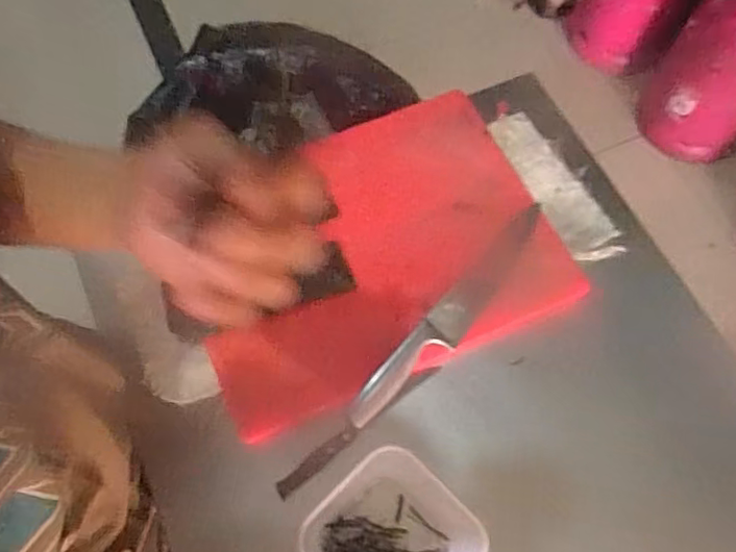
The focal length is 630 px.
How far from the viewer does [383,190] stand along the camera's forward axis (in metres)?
0.69

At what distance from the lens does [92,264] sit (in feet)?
2.18

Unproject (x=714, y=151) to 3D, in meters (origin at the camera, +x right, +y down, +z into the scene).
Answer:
(0.853, -0.306, 1.595)

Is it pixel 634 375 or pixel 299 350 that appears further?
pixel 634 375

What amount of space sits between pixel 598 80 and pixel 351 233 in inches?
56.66

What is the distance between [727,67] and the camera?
58.43 inches

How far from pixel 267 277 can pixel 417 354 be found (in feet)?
1.23

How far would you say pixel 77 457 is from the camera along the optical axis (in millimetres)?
457

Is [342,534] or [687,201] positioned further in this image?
[687,201]

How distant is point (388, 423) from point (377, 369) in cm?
5.6

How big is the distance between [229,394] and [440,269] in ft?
0.81

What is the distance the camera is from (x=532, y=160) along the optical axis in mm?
743

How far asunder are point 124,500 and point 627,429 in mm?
520

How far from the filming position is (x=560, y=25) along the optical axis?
188.1cm

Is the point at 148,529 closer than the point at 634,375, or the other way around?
the point at 148,529

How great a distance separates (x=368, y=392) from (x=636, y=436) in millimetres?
315

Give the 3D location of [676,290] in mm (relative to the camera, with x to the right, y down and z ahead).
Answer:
(330, 16, 688)

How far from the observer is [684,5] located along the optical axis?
5.013 ft

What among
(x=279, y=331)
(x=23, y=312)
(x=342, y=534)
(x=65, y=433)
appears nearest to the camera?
(x=23, y=312)

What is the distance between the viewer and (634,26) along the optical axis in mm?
1694

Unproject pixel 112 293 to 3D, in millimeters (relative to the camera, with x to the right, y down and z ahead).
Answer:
(-270, 18, 656)

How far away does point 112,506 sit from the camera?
530mm

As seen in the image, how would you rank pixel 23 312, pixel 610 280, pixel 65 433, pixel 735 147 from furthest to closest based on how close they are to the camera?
pixel 735 147
pixel 610 280
pixel 65 433
pixel 23 312
